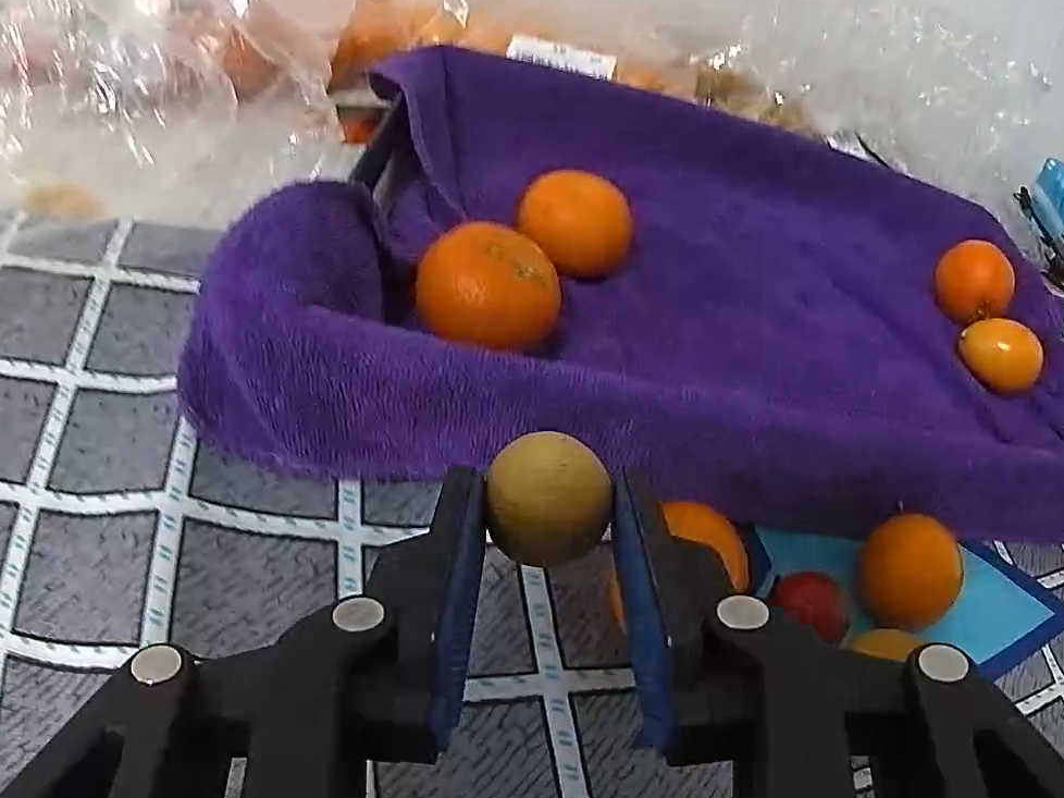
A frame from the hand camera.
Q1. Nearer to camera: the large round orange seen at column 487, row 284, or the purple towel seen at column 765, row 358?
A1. The large round orange.

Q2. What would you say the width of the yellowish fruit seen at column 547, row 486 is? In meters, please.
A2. About 0.021 meters.

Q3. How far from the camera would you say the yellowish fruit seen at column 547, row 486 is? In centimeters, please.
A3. About 10.7 centimeters.

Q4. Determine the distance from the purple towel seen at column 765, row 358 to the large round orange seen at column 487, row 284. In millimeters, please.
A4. About 105 millimeters.

